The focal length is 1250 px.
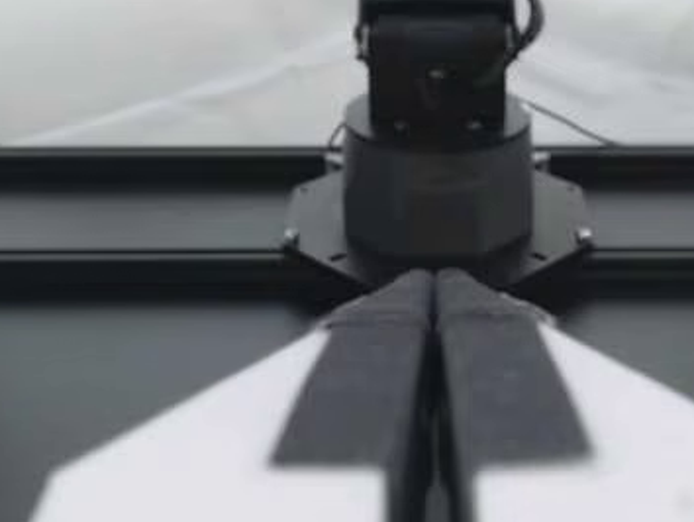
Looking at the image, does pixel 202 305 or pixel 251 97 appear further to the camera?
pixel 251 97

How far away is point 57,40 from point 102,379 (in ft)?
1.33

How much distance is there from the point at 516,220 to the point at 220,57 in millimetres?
391

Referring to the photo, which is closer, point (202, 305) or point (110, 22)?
point (202, 305)

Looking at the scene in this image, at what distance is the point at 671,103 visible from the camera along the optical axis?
1002 mm

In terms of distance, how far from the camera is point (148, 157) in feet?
3.11

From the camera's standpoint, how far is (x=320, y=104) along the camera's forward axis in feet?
3.49

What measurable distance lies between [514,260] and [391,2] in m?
0.17

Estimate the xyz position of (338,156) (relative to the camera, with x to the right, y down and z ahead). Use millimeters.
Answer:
(-6, -78, 938)

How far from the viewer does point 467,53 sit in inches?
27.42

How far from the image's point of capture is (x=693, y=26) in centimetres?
98.1

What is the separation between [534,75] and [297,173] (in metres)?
0.23

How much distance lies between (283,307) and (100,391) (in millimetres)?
126

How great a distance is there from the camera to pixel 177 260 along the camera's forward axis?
0.80m

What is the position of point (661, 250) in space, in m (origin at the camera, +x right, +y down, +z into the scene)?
(0.200, -0.007, 0.785)

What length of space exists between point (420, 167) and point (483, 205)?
4.7 centimetres

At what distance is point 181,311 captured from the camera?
30.45 inches

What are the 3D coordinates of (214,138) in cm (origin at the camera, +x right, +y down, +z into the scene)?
(-10.9, -10.2, 104.8)

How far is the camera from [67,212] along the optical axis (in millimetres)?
901

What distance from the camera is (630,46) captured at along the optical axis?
1011 millimetres

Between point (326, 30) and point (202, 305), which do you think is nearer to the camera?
point (202, 305)
